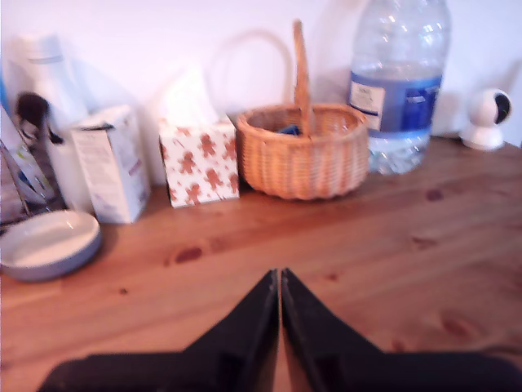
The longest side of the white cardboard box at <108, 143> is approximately 16.7 centimetres.
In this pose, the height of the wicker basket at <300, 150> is 12.2 centimetres.
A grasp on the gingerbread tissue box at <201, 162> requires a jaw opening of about 11.0 centimetres.
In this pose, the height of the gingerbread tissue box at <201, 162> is 12.5 centimetres.
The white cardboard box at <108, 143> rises 15.7 centimetres from the work surface.
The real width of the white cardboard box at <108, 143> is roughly 8.9 centimetres.
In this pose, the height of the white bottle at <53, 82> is 25.9 centimetres.
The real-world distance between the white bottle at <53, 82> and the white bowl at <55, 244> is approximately 21.1 centimetres.
